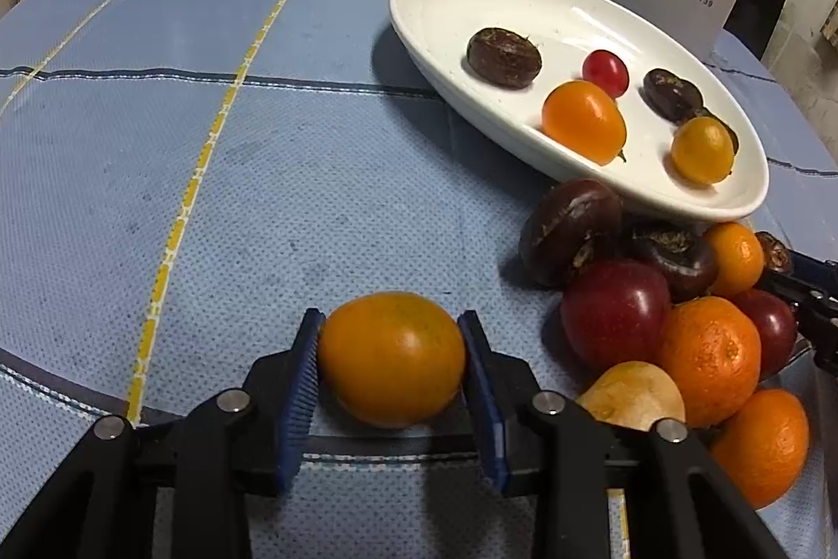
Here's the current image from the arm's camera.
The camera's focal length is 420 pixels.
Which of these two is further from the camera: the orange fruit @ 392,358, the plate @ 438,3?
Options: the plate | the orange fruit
the plate
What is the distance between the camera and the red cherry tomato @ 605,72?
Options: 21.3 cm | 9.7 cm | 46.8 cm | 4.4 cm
21.3 cm
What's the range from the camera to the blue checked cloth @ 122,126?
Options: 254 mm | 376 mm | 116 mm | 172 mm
172 mm
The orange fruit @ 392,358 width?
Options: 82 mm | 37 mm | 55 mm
37 mm
